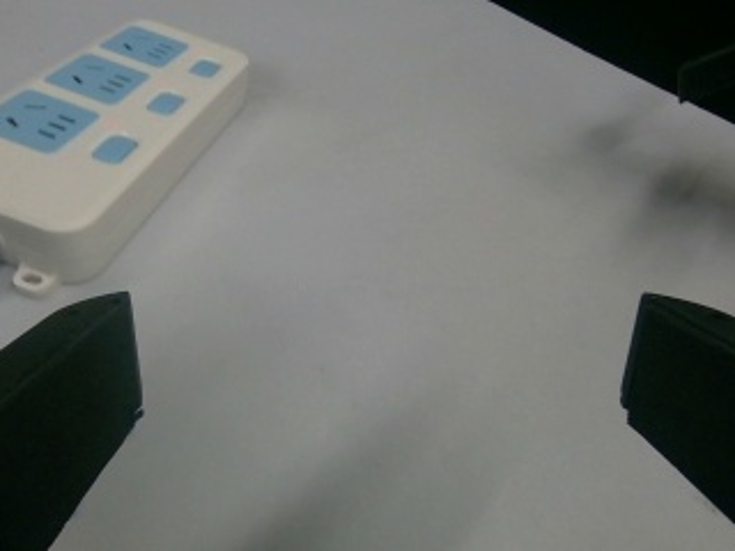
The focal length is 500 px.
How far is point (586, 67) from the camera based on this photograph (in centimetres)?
50.4

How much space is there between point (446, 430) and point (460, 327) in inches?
2.05

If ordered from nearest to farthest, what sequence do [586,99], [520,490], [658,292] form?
[520,490] < [658,292] < [586,99]

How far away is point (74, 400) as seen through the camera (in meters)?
0.07

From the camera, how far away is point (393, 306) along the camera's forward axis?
0.22 meters

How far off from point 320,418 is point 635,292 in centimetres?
19.6

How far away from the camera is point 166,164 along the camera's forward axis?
8.32 inches

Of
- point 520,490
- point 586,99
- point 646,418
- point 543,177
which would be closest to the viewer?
point 646,418

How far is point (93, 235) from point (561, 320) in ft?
0.68

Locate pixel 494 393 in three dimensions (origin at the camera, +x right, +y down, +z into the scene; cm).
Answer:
(5.1, 4.8, 20.5)

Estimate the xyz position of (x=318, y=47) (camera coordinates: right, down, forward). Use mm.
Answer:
(-38, -173, 374)

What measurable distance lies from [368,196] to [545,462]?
152mm

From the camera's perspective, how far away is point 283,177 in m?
0.26

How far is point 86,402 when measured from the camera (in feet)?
0.23

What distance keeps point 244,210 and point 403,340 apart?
97mm

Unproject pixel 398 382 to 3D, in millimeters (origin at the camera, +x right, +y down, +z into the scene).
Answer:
(12, 41, 195)

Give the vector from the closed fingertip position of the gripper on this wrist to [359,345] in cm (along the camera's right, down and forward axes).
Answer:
(-0.6, 2.1, 8.7)

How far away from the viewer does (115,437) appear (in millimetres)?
78

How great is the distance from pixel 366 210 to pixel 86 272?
13.6 centimetres

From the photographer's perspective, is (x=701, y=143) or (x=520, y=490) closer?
(x=520, y=490)

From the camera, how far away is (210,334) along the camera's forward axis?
184 mm

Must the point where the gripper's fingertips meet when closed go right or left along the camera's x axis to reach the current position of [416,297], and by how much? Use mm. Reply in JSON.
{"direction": "right", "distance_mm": 20}

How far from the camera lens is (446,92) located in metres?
0.38

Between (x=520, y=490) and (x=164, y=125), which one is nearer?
(x=520, y=490)

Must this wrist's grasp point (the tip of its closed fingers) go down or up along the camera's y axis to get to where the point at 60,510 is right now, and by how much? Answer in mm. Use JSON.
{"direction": "down", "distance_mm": 25}

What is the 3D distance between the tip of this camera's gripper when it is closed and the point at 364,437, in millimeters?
79

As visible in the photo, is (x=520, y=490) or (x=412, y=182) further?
(x=412, y=182)
